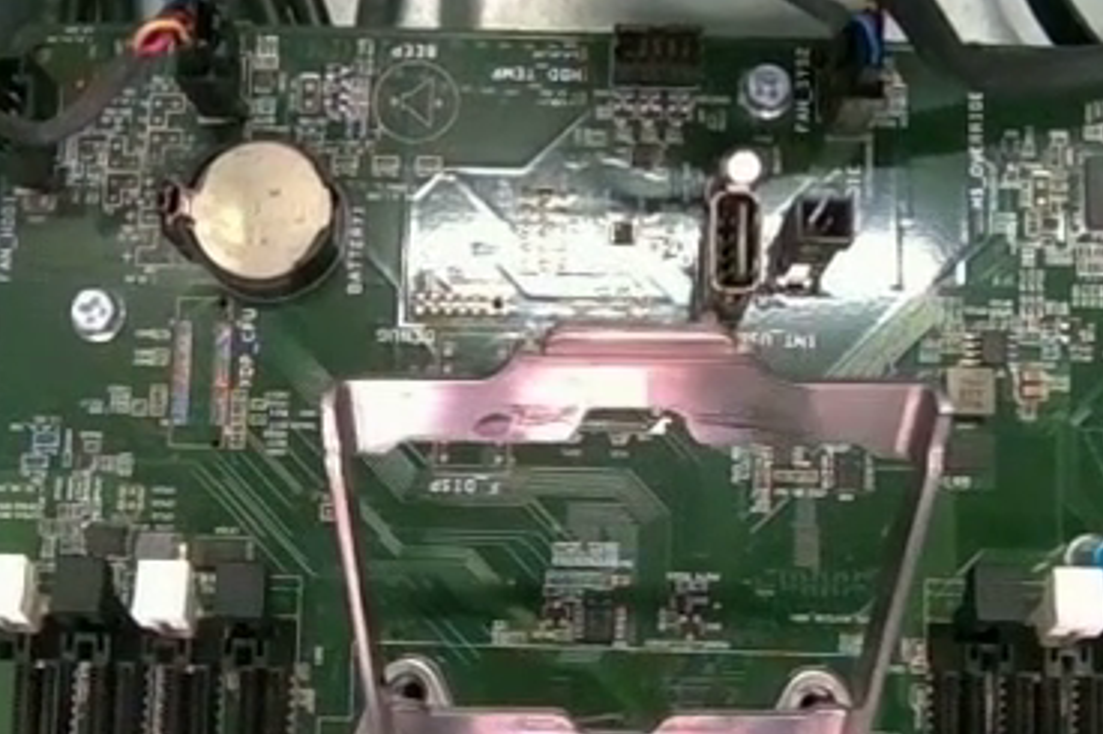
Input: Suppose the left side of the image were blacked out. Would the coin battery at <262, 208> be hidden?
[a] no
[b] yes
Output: b
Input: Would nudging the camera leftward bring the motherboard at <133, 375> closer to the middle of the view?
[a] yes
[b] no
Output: a
